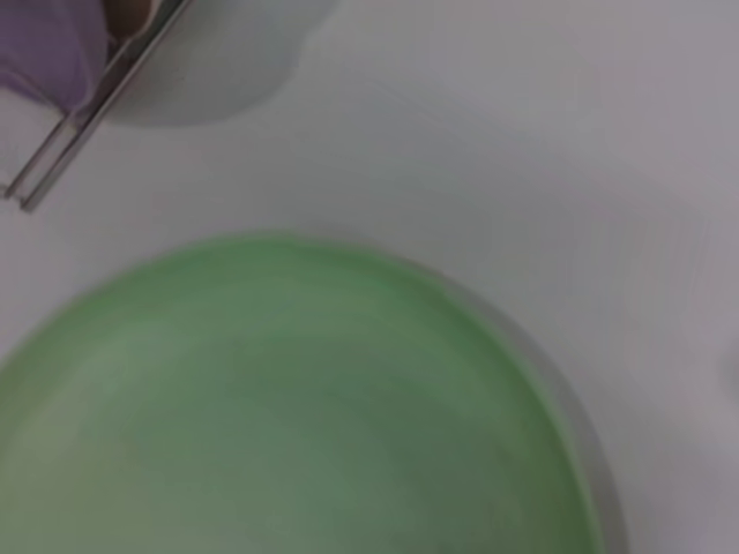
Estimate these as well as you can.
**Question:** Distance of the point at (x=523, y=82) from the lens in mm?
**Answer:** 261 millimetres

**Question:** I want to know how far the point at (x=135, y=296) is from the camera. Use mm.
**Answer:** 242 millimetres

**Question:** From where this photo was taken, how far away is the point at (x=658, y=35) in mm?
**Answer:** 258 millimetres

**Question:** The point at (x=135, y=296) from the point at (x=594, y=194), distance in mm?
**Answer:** 160 millimetres

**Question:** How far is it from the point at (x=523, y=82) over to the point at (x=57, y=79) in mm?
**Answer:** 173 millimetres

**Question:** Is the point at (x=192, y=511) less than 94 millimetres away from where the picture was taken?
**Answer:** no

